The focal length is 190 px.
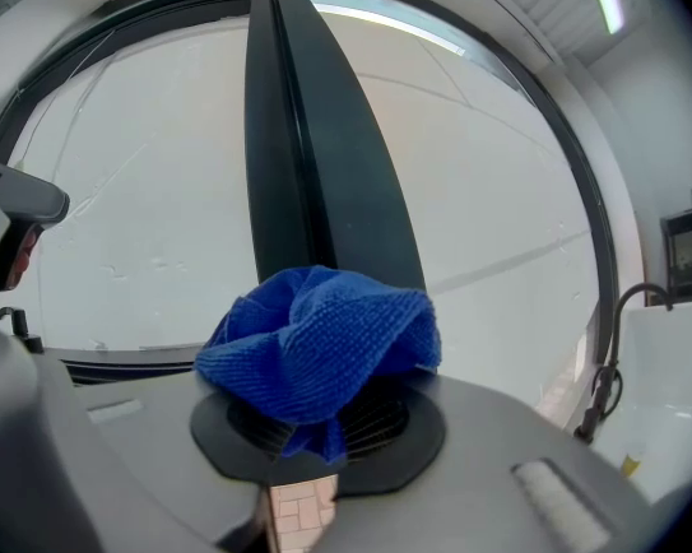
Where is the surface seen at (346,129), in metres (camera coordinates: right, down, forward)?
(0.003, -0.111, 0.122)

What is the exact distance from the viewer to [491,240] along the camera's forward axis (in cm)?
30.6

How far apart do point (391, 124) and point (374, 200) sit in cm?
24.7

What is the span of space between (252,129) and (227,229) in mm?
107

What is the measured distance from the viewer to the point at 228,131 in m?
0.182

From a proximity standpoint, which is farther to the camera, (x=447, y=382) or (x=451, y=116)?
(x=451, y=116)

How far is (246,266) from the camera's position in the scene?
0.606 feet

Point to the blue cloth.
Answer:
[323, 339]

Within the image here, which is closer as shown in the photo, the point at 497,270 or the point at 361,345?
the point at 361,345

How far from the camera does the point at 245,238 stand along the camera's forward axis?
18.5 cm

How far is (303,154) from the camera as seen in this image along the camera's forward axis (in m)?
0.117

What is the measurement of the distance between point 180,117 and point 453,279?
465mm

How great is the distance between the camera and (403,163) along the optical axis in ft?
0.843

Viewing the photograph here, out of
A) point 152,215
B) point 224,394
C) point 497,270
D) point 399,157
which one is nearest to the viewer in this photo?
point 224,394

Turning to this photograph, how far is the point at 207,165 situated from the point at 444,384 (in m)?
0.292

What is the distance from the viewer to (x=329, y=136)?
0.118 metres

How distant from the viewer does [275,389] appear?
0.063 m

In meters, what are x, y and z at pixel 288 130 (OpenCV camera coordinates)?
(-0.041, -0.109, 0.116)
